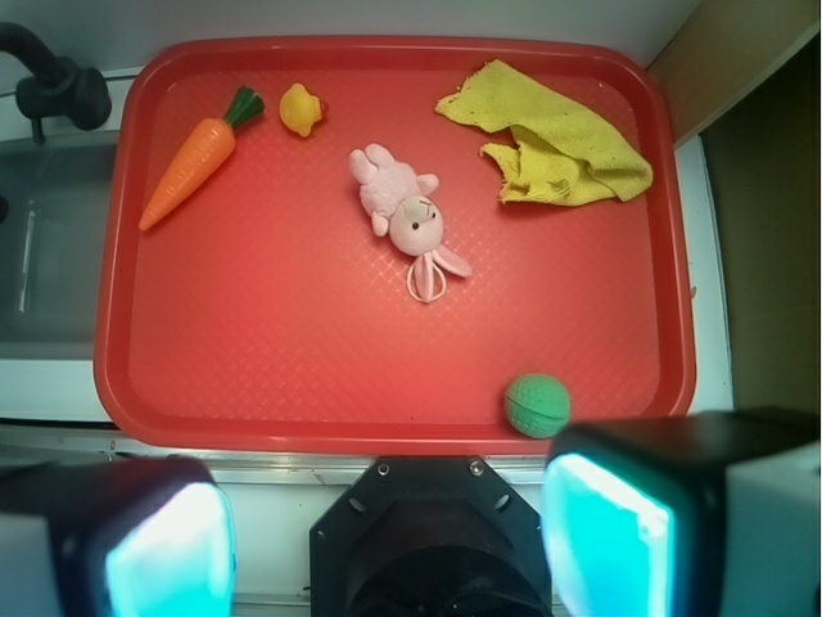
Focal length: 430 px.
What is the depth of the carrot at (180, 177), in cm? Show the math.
Real span: about 12.8 cm
Edge pixels: (139, 226), (254, 92)
Span in the image = sqrt((254 - 139)^2 + (226 - 92)^2) = 177 px
Depth = focal length * real span / span in the image = 430 * 12.8 / 177 = 31.1 cm
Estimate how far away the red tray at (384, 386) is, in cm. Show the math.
Real span: about 41.4 cm
Edge pixels: (107, 245), (683, 245)
Span in the image = 683 - 107 = 576 px
Depth = focal length * real span / span in the image = 430 * 41.4 / 576 = 30.9 cm
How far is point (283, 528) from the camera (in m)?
0.280
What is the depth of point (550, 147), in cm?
30.7
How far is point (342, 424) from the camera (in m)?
0.287
